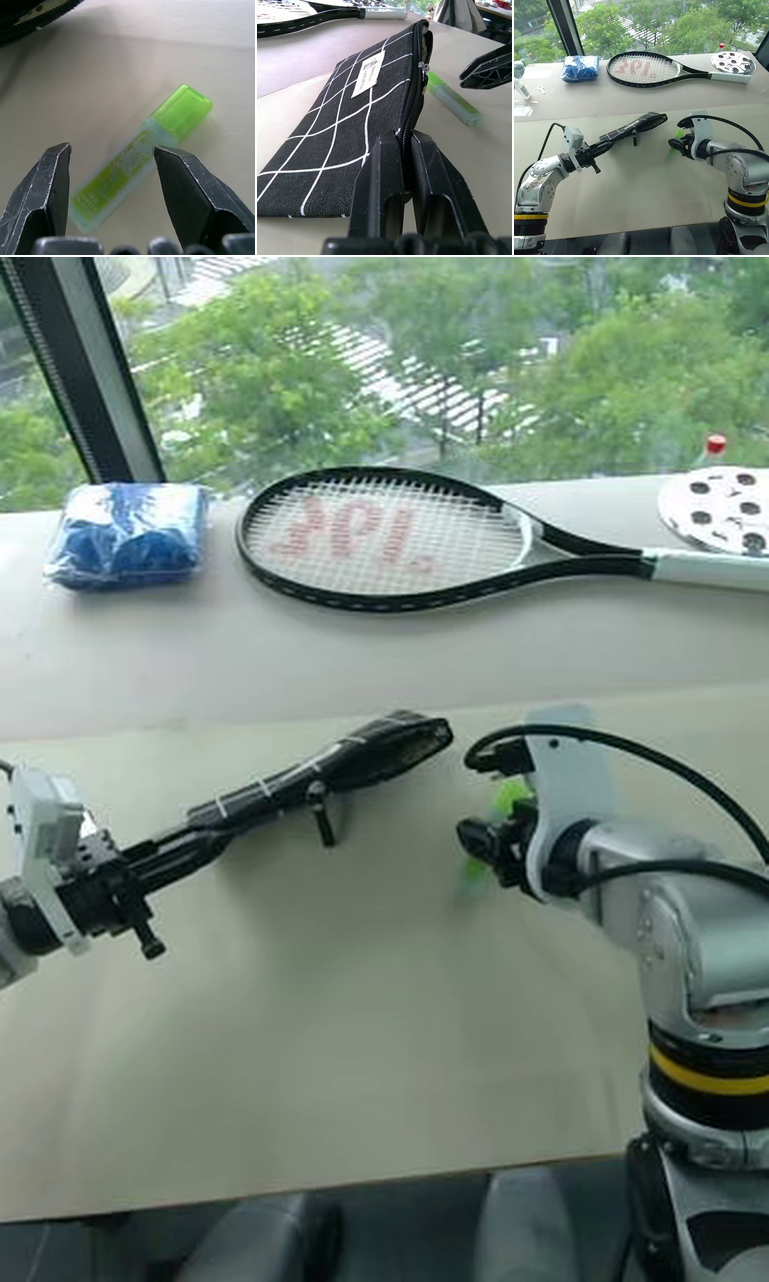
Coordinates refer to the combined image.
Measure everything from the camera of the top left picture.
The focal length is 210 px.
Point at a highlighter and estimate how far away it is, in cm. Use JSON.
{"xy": [141, 156], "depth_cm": 12.5}
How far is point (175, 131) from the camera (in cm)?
12.6
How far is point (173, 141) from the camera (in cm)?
12.5
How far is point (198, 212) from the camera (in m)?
0.06
